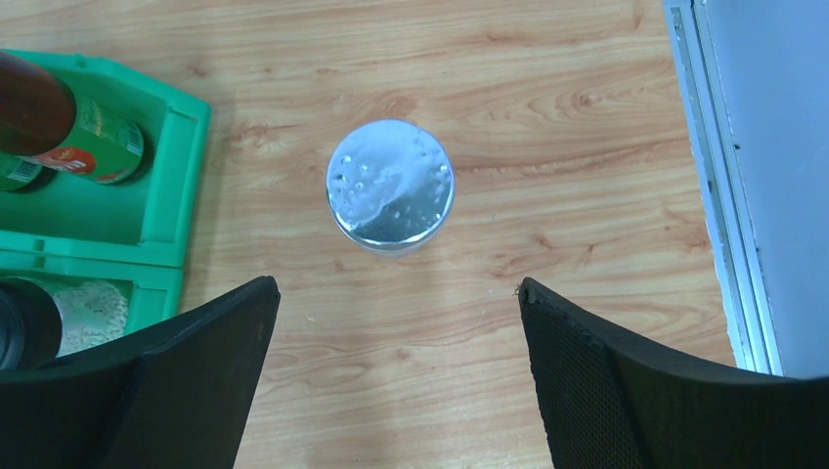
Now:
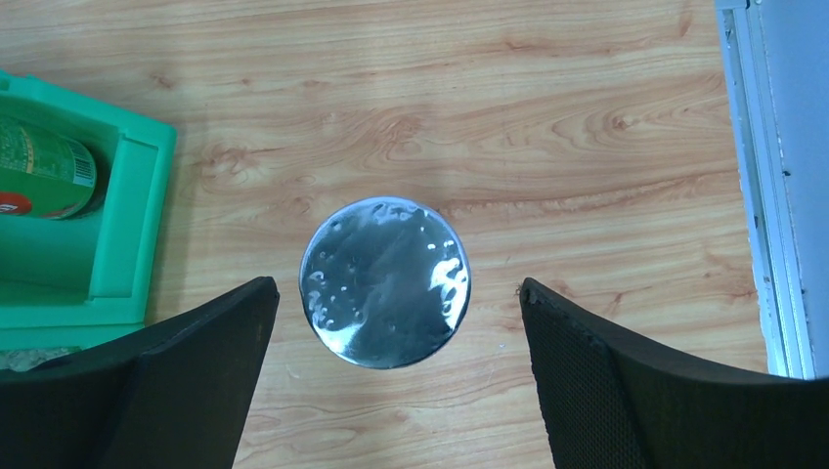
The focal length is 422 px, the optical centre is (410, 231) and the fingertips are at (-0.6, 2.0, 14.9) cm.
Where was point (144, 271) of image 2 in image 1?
[184, 222]
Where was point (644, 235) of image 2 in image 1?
[611, 195]
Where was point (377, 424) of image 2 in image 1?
[383, 361]
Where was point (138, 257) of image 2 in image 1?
[180, 210]
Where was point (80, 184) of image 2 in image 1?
[132, 151]
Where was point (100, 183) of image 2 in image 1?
[146, 153]
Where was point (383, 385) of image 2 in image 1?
[387, 326]
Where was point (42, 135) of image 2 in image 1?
[106, 108]
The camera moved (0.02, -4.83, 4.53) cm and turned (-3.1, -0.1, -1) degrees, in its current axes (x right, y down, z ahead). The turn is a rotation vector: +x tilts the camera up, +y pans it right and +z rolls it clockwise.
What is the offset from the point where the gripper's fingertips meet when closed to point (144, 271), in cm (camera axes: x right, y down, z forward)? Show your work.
Match in image 1: (184, 222)
Lens distortion: small
Corrected for the turn = (184, 222) rotated by (3.1, 0.1, 1) degrees = (185, 195)
Shift in y = 195 - 271 = -76 px
Pixels from centre = 195 - 231 = -36 px
Depth = (focal length * move down - pixels from centre * move ahead) / shift = (422 * (-4.83) - (-36) * 4.53) / (-76) = (-2038.26 - (-163.08)) / (-76) = -1875.18 / (-76) = 24.7 cm
Right of the camera ~ -15.8 cm
Down from the camera ~ 2.3 cm
From the fingertips = (right, down, depth) - fingertips = (-15.8, 2.3, 24.7) - (-0.6, 2.0, 14.9) = (-15.2, 0.3, 9.8) cm
Would closing now pinch that exact spot? no
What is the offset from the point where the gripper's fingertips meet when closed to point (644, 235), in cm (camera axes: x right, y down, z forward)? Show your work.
Match in image 1: (611, 195)
Lens distortion: small
Corrected for the turn = (611, 195) rotated by (3.1, 0.1, 1) degrees = (614, 175)
Shift in y = 175 - 235 = -60 px
Pixels from centre = 175 - 231 = -56 px
Depth = (focal length * move down - pixels from centre * move ahead) / shift = (422 * (-4.83) - (-56) * 4.53) / (-60) = (-2038.26 - (-253.68)) / (-60) = -1784.58 / (-60) = 29.7 cm
Right of the camera ~ 16.6 cm
Down from the camera ~ 0.3 cm
From the fingertips = (right, down, depth) - fingertips = (16.6, 0.3, 29.7) - (-0.6, 2.0, 14.9) = (17.2, -1.7, 14.8) cm
Would closing now pinch that exact spot? no
